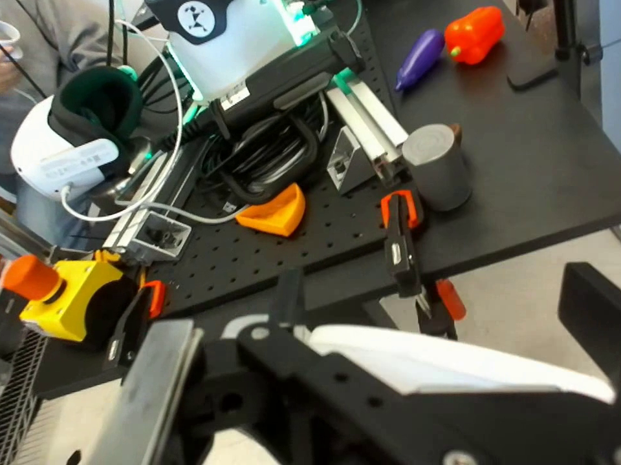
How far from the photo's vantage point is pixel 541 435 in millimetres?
81

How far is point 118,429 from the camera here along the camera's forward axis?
3.43 inches

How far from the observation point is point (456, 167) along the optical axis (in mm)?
371

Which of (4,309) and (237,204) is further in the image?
(4,309)

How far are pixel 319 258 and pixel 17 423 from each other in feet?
4.556

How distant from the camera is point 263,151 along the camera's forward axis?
47.9 centimetres

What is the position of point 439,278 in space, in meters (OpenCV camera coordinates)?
(0.105, 0.037, 0.378)

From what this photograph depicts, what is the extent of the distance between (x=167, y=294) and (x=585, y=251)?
0.951 metres

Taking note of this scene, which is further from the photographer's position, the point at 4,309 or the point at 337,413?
the point at 4,309

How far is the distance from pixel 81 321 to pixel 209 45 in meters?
0.310

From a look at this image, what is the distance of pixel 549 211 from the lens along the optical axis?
13.90 inches

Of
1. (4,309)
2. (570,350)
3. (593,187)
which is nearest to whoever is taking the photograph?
(593,187)

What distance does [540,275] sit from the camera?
1.059 meters

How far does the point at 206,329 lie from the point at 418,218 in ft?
0.717

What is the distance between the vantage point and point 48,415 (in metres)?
1.511

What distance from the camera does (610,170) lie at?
350mm

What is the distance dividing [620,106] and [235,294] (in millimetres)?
848

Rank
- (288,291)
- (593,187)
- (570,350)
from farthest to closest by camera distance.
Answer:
(570,350), (593,187), (288,291)

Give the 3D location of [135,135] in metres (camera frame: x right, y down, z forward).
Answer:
(-0.231, -0.129, 0.655)

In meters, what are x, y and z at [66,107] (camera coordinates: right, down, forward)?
(-0.268, -0.139, 0.553)

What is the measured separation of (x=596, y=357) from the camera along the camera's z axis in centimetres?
13.2

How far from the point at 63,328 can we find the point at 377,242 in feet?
1.032
